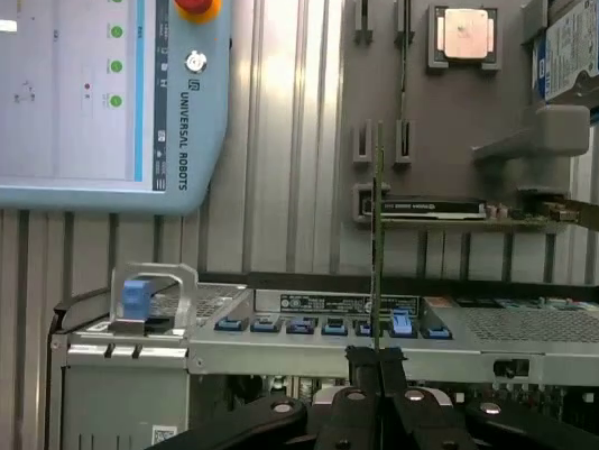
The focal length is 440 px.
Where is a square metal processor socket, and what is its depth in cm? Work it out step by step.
Position in the image: (466, 26)
Opposite edges: (467, 9), (467, 58)
Size in the image = 58 - 9 = 49 px
Real size ~ 4.3 cm
Depth = focal length * real size / size in the image = 440 * 4.3 / 49 = 38.6 cm
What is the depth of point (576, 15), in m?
0.320
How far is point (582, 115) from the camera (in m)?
0.261
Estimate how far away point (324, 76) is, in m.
0.398
